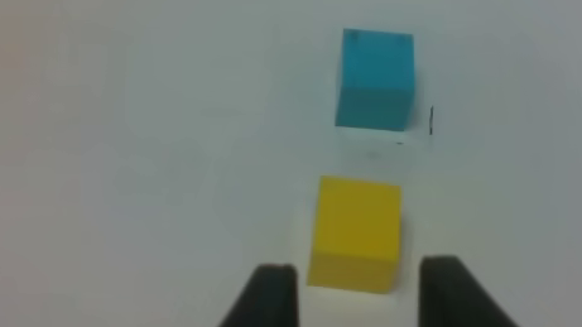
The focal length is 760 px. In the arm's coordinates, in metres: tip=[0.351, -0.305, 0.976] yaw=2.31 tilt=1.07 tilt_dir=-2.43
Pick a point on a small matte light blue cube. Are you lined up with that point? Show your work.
Small matte light blue cube: at (378, 72)
Spot straight below the gripper: below the picture
Offset right in the picture ≈ 0.036 m
Offset up in the picture ≈ 0.224 m
Picture right, in the arm's axes = (cos(yaw), sin(yaw)) = (cos(2.31), sin(2.31)) = (-0.674, 0.739)
Picture up, in the arm's axes = (-sin(yaw), cos(yaw)) = (-0.739, -0.674)
Move = offset right * picture right + offset up * picture up = 0.036 * (-0.674, 0.739) + 0.224 * (-0.739, -0.674) = (-0.190, -0.124) m
New position = tip + move = (0.351, -0.305) + (-0.190, -0.124) = (0.161, -0.429) m
Length of the move = sqrt((-0.190)^2 + (-0.124)^2) = 0.227 m
Lined up (within 0.02 m)? 0.227 >= 0.02, so no
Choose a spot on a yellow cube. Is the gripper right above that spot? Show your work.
Yellow cube: at (357, 225)
Spot straight below the gripper: below the picture
Offset right in the picture ≈ 0.022 m
Offset up in the picture ≈ 0.131 m
Picture right, in the arm's axes = (cos(yaw), sin(yaw)) = (cos(2.31), sin(2.31)) = (-0.674, 0.739)
Picture up, in the arm's axes = (-sin(yaw), cos(yaw)) = (-0.739, -0.674)
Move = offset right * picture right + offset up * picture up = 0.022 * (-0.674, 0.739) + 0.131 * (-0.739, -0.674) = (-0.112, -0.072) m
New position = tip + move = (0.351, -0.305) + (-0.112, -0.072) = (0.239, -0.377) m
Length of the move = sqrt((-0.112)^2 + (-0.072)^2) = 0.133 m
Lined up (within 0.02 m)? 0.133 >= 0.02, so no
